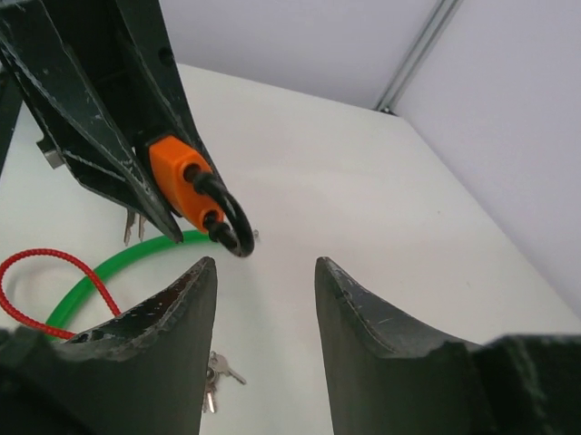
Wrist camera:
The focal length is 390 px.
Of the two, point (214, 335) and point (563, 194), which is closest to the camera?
Should be point (214, 335).
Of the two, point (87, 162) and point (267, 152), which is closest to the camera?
Should be point (87, 162).
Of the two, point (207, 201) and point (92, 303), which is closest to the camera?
Should be point (207, 201).
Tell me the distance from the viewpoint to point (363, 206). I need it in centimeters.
Point (363, 206) sits about 55 cm away.
